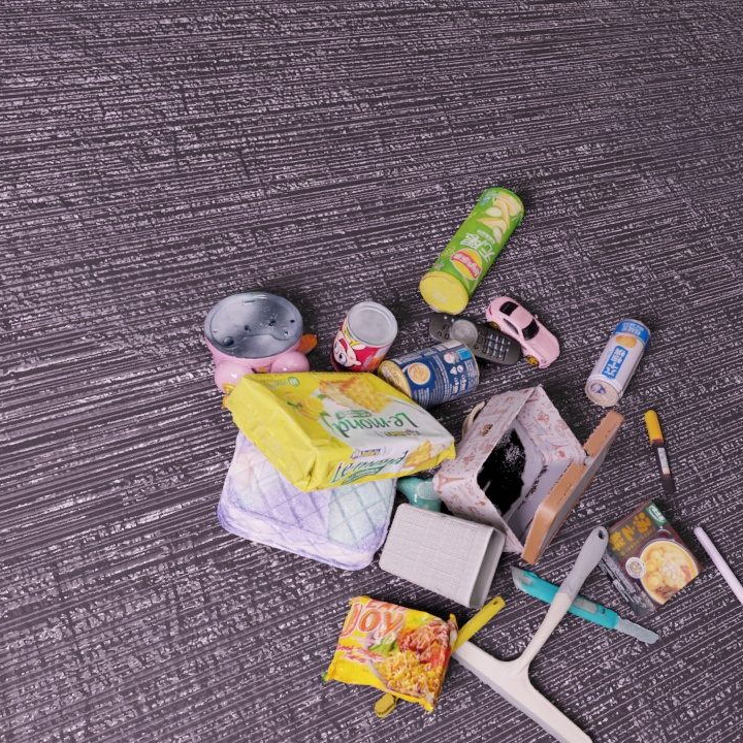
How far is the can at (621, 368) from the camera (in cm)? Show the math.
Opposite edges: (638, 320), (596, 404)
Actual span ≈ 13.4 cm
Span in the image = √((638 − 596)² + (404 − 320)²) = 94 px
Focal length ≈ 950 px
Distance = focal length × actual span / span in the image = 950 × 13.4 / 94 = 135.4 cm
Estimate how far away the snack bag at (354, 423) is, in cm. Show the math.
Opposite edges: (245, 435), (443, 425)
Actual span ≈ 22.5 cm
Span in the image = √((443 − 245)² + (435 − 425)²) = 198 px
Distance = focal length × actual span / span in the image = 950 × 22.5 / 198 = 108.0 cm
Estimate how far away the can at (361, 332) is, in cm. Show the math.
Opposite edges: (365, 301), (365, 372)
Actual span ≈ 8.9 cm
Span in the image = 372 − 301 = 71 px
Distance = focal length × actual span / span in the image = 950 × 8.9 / 71 = 119.1 cm
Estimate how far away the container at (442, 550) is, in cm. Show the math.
Opposite edges: (387, 535), (495, 571)
Actual span ≈ 12.9 cm
Span in the image = √((495 − 387)² + (571 − 535)²) = 114 px
Distance = focal length × actual span / span in the image = 950 × 12.9 / 114 = 107.5 cm
